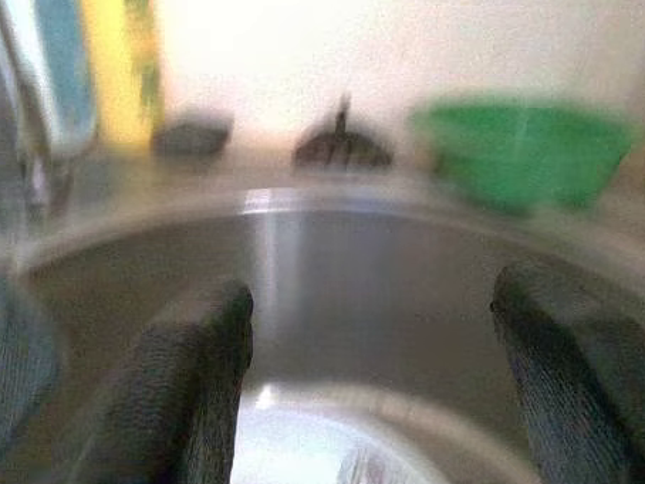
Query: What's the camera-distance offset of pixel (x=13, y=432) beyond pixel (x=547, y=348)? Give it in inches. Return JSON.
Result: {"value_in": 8}
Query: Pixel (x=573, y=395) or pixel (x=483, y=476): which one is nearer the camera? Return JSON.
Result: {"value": "pixel (x=573, y=395)"}
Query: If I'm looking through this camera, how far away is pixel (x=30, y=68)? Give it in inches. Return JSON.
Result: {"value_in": 14}
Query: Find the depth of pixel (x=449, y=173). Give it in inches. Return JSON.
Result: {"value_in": 15}
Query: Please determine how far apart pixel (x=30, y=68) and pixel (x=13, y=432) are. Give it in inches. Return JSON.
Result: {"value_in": 9}
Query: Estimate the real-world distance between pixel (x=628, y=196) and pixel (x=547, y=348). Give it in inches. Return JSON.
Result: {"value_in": 13}
